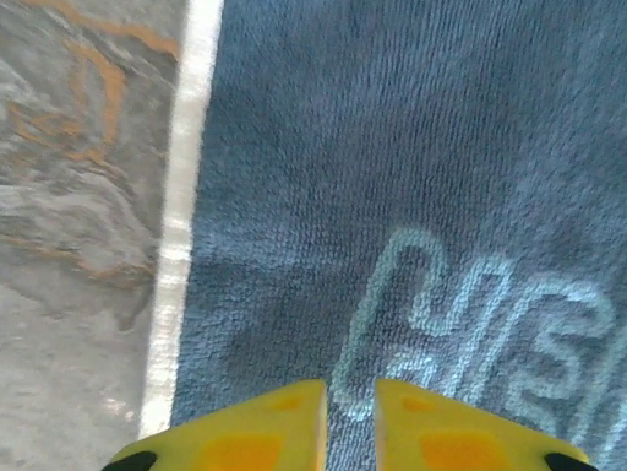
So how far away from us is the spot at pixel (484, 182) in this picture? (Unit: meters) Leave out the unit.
0.121
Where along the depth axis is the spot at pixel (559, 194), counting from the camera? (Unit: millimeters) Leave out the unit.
122
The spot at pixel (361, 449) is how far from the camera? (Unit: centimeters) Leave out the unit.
13.1
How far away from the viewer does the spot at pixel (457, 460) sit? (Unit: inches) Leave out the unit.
2.7
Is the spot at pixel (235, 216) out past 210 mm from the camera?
No
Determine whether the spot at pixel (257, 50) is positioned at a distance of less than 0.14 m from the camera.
Yes
